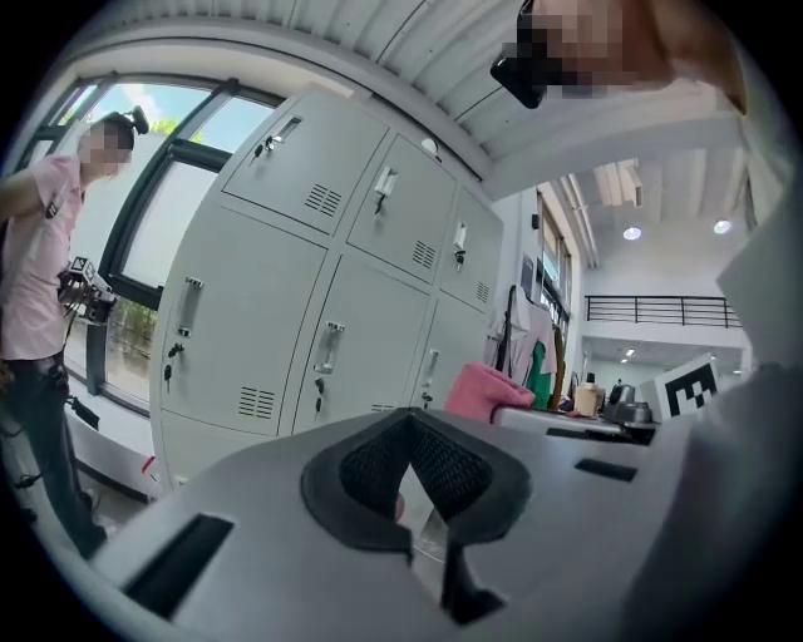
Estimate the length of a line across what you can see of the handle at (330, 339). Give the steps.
Physical span: about 11.1 cm
Endpoints: (322, 372), (335, 322)
Apparent span = sqrt((335 - 322)^2 + (372 - 322)^2) = 52 px
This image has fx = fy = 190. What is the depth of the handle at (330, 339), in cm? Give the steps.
Depth = focal length * physical span / apparent span = 190 * 11.1 / 52 = 40.6 cm
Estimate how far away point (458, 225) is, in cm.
58.6
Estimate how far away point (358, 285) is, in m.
0.414
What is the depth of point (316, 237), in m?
0.358
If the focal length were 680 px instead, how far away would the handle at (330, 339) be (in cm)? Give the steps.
Depth = focal length * physical span / apparent span = 680 * 11.1 / 52 = 145.2 cm
